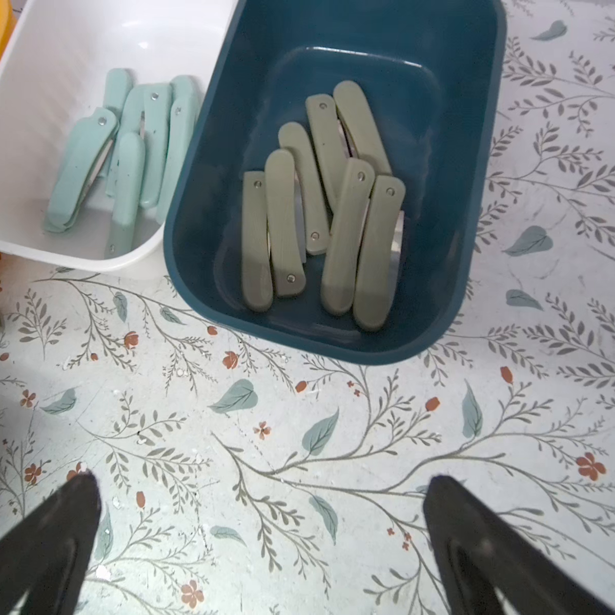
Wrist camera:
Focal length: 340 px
Lateral offset direction of the blue storage box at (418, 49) relative to the TCP: left or right? Answer: Right
up/down in my cam frame to face the blue storage box Answer: Up
Tool tip moves 490 mm along its heading. Still short of the blue storage box afterwards? (Y/N) Answer: N
